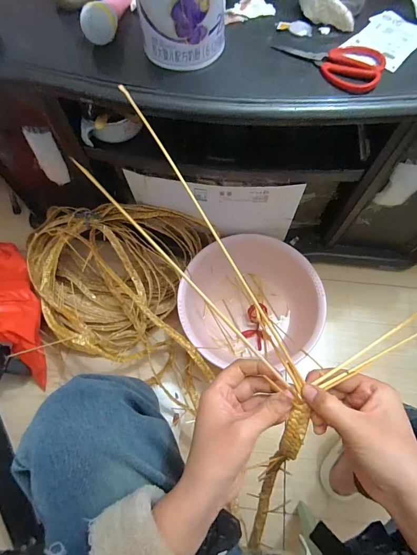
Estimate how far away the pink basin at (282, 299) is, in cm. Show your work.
Opposite edges: (177, 301), (326, 301)
Real size ≈ 39.7 cm
Size in the image = 326 - 177 = 149 px
Focal length ≈ 320 px
Depth = focal length * real size / size in the image = 320 * 39.7 / 149 = 85.3 cm
